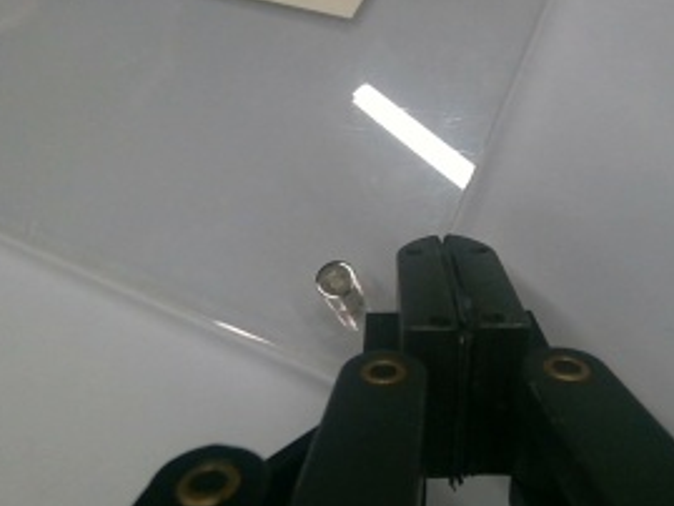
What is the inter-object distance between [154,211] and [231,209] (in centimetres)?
2.4

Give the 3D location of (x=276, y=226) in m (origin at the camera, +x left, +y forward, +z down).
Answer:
(0.016, 0.151, -0.007)

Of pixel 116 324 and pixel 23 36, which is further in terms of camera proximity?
pixel 23 36

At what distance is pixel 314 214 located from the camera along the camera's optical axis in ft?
0.49

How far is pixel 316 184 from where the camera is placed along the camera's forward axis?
15.4 centimetres

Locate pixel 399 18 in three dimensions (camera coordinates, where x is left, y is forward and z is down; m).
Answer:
(-0.020, 0.172, -0.075)

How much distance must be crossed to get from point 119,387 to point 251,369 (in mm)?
35

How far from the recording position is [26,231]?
0.560ft

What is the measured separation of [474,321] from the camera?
7.8cm

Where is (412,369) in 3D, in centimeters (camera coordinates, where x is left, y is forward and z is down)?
(-1.0, 7.2, 1.5)

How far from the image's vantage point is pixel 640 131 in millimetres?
137

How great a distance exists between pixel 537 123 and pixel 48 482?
15.2cm

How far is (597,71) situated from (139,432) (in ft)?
0.50

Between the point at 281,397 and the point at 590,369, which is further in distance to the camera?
the point at 281,397

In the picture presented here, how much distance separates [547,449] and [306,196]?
10.4 centimetres

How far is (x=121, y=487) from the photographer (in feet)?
0.43

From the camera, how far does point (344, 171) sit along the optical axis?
0.15 meters

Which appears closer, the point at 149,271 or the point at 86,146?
the point at 149,271

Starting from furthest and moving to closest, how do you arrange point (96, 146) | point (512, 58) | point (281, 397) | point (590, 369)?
point (96, 146)
point (512, 58)
point (281, 397)
point (590, 369)

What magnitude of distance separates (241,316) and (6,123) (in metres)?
0.12

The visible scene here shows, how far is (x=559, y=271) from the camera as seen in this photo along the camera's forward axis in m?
0.13

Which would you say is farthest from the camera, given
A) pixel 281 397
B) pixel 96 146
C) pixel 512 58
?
pixel 96 146

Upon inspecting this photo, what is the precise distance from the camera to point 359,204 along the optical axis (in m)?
0.15
